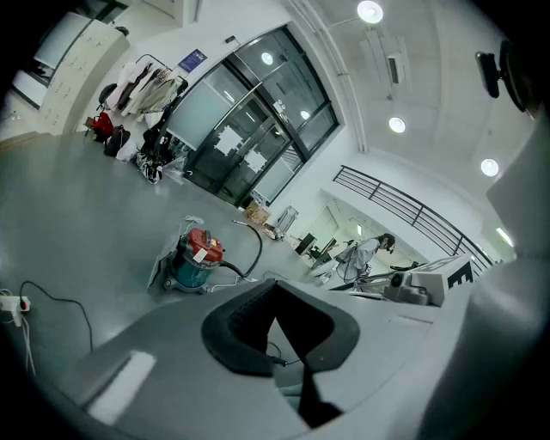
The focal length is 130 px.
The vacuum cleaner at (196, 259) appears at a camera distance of 0.691 meters.
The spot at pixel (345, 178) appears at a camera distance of 4.531 meters.
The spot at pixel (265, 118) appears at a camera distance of 2.750 meters.
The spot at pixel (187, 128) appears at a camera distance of 2.086 meters.
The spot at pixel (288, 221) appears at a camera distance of 4.694 meters.
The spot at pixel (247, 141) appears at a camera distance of 2.871 meters.
